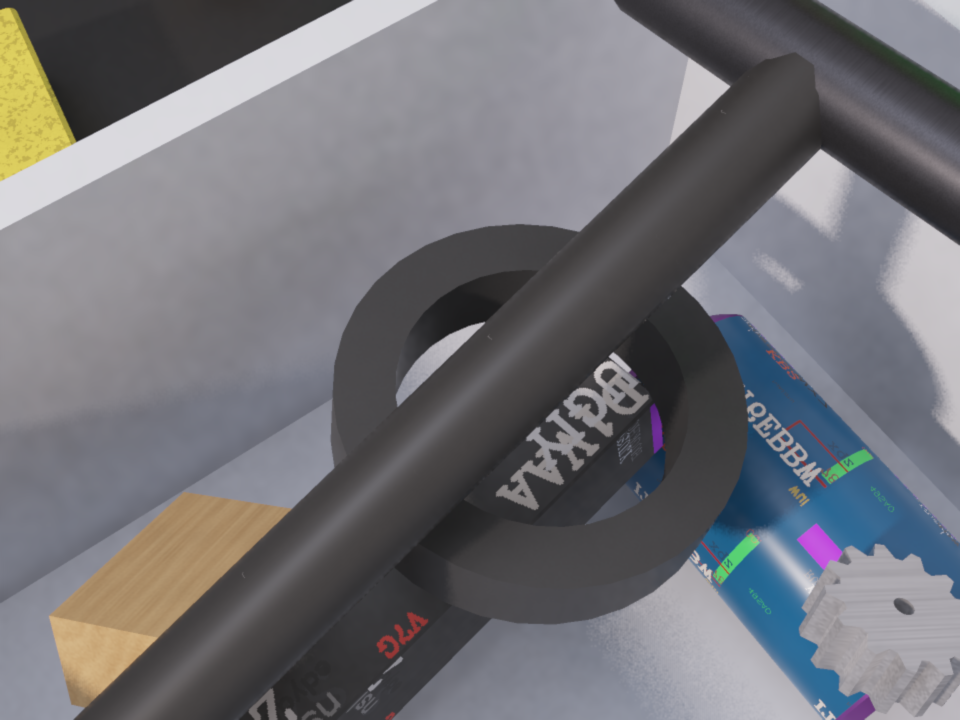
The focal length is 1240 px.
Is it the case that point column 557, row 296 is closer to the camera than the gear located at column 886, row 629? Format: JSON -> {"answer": true}
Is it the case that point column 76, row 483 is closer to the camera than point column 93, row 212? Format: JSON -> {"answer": false}
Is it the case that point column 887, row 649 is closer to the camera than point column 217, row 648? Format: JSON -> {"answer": false}
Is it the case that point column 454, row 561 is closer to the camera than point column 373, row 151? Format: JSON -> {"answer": true}
